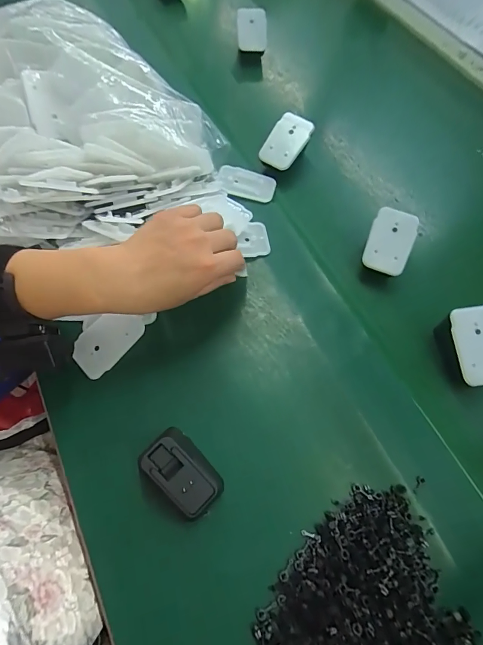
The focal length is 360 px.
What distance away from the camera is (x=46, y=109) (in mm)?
369

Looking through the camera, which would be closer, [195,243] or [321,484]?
[195,243]

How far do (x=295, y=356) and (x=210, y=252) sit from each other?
128 millimetres

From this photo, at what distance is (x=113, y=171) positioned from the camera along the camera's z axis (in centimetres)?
35.8

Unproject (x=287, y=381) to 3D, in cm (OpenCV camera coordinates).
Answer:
(4.4, 5.5, 33.6)

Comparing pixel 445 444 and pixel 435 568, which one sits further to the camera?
pixel 445 444

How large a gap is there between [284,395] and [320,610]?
0.159 m

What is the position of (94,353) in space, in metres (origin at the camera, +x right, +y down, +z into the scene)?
(-0.136, 0.029, 0.332)

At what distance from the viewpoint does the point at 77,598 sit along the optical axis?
0.274 metres

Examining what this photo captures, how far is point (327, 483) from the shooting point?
1.056ft

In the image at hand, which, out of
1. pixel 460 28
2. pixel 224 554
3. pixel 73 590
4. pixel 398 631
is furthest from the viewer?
pixel 460 28

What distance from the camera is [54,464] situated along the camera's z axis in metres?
0.372

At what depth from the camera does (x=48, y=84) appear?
1.176 ft

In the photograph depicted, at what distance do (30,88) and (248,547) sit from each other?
19.07 inches

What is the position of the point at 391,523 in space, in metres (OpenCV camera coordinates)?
(0.116, 0.156, 0.278)

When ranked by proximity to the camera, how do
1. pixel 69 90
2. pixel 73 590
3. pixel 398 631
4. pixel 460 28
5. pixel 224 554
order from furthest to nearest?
pixel 460 28
pixel 69 90
pixel 224 554
pixel 73 590
pixel 398 631

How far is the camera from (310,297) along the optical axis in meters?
0.365

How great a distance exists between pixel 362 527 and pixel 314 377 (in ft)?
0.408

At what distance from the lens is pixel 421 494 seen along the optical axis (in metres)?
0.325

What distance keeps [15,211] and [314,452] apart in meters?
0.374

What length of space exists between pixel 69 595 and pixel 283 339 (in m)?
0.267

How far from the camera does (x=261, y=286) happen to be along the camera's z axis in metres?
0.370

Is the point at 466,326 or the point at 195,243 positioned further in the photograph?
the point at 466,326
